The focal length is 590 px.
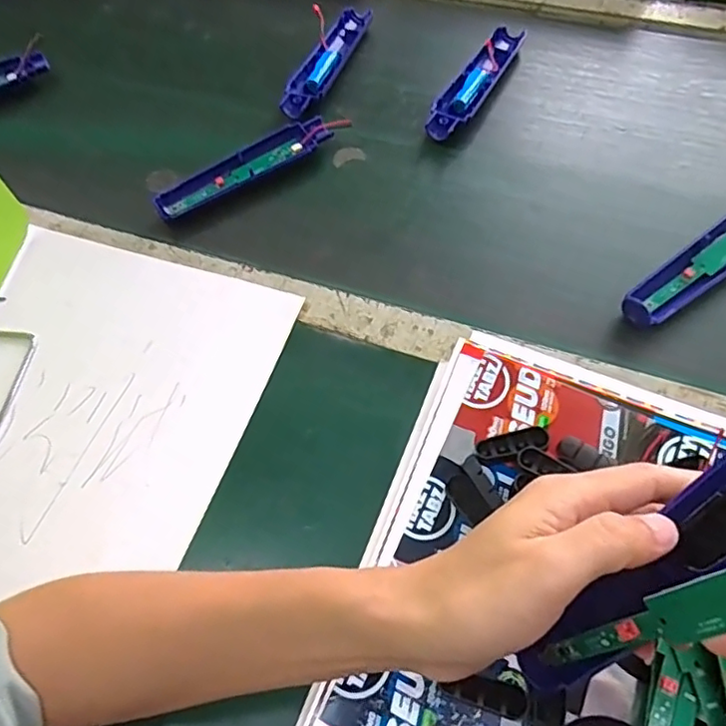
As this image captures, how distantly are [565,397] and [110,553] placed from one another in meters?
0.320

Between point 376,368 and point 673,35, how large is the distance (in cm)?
48.8

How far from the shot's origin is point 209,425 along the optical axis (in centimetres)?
42.1

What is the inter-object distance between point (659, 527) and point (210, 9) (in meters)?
0.733

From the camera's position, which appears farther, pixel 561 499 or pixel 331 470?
pixel 331 470

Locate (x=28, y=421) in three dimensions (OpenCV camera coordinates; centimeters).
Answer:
(-24.3, 4.2, 43.2)

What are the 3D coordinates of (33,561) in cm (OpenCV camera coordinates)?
(-21.4, 12.9, 38.7)

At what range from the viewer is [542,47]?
0.615 m

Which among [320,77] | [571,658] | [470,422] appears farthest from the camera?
[320,77]

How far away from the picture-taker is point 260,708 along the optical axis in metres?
0.340

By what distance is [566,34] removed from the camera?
62.9cm

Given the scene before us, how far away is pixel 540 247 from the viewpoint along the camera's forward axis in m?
0.497

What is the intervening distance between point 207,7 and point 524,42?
1.229 feet

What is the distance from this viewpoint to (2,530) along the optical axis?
15.54 inches

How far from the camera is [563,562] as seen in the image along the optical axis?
221 mm

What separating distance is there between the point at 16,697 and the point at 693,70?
719mm

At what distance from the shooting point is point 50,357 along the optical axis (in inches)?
17.94

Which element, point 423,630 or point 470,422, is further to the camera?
point 470,422

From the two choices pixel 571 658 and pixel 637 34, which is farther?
pixel 637 34

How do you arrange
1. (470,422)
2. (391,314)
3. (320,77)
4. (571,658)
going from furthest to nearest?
(320,77), (391,314), (470,422), (571,658)

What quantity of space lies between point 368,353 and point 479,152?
23.4 cm

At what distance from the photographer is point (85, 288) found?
0.483m

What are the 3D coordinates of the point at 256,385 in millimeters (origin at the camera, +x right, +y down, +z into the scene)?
(-78, 17, 437)
